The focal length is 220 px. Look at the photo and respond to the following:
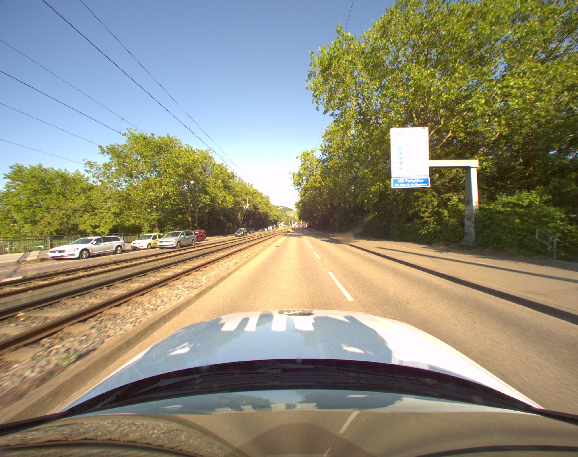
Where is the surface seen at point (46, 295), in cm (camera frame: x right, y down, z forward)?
(-502, 138, 440)

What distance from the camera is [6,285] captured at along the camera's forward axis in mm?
5997

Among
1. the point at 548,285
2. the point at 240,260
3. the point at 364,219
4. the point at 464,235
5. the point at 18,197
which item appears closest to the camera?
the point at 548,285

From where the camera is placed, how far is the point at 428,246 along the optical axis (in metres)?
13.1

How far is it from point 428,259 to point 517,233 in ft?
12.9

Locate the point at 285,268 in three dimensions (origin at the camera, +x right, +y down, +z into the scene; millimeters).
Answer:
(-261, 1501, 8068)

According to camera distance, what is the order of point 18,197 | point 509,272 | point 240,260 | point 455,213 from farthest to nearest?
point 18,197
point 455,213
point 240,260
point 509,272

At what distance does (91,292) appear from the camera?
514 centimetres

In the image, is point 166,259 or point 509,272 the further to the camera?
point 166,259

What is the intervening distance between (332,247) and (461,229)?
25.9ft

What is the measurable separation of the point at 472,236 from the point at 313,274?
9864 mm

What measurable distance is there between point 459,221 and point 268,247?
12.9 meters

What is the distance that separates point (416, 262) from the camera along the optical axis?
8057mm

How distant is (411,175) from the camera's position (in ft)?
37.1

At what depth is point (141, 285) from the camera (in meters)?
5.00

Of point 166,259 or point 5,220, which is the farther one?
point 5,220

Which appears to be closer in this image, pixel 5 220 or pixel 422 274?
pixel 422 274

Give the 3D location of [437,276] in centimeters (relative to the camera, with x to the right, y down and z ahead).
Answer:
(437, 147, 654)

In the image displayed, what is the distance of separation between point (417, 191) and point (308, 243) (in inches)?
389

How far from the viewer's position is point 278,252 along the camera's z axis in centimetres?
1320

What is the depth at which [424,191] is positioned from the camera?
13.8 meters

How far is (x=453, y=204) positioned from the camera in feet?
47.7

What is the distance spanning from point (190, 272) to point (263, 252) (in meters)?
6.01
